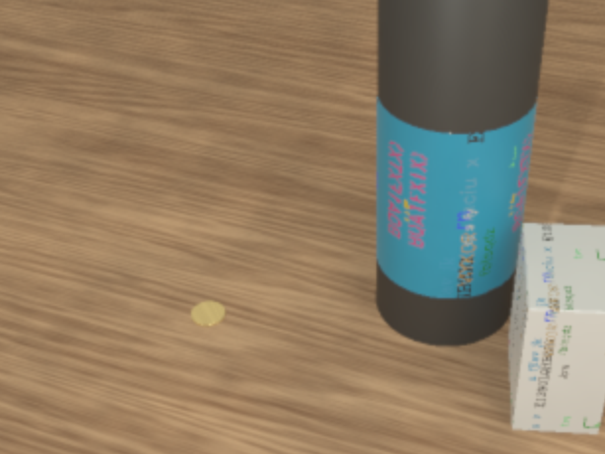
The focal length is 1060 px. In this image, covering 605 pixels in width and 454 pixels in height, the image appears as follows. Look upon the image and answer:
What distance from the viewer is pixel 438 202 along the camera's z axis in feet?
1.917

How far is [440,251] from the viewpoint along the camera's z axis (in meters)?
0.605

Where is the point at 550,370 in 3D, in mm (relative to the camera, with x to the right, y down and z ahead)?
(133, 77, 563)

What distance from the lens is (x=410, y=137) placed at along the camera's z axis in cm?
56.8

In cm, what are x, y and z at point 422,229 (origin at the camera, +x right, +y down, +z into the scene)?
(6.8, 0.2, 60.0)

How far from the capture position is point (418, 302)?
635mm

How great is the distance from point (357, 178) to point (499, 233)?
206 mm

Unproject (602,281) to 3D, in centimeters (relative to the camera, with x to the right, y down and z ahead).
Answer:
(15.7, 2.9, 55.3)

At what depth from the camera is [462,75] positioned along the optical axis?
0.534 metres

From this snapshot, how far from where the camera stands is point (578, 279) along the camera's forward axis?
555 mm

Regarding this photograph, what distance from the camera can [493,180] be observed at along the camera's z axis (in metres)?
0.578

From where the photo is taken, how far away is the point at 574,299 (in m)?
0.543

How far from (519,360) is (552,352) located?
0.92 inches

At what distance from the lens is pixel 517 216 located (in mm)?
611
